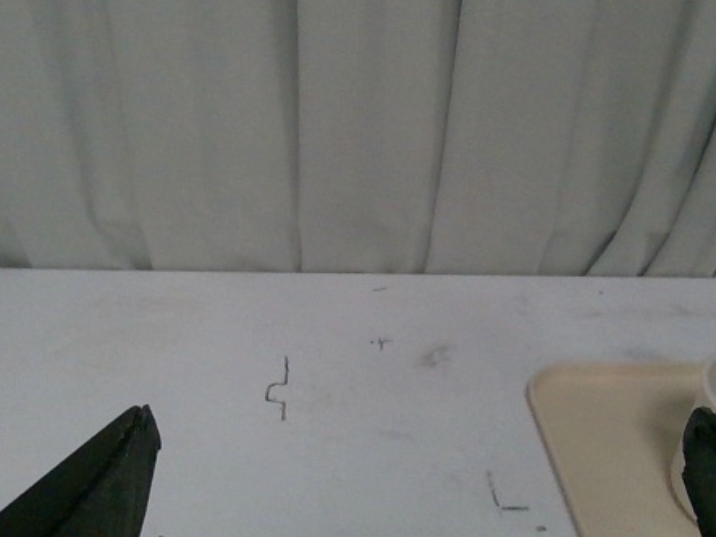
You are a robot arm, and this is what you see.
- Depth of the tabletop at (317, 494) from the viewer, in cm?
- Around 40.1 centimetres.
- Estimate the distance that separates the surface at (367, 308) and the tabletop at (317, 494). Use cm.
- Around 21.0 centimetres.
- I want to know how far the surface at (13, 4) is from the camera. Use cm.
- Around 45.8 centimetres.
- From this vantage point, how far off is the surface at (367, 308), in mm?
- Around 579 millimetres.
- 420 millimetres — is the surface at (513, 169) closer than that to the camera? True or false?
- False.
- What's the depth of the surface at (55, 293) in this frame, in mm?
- Around 586 millimetres.
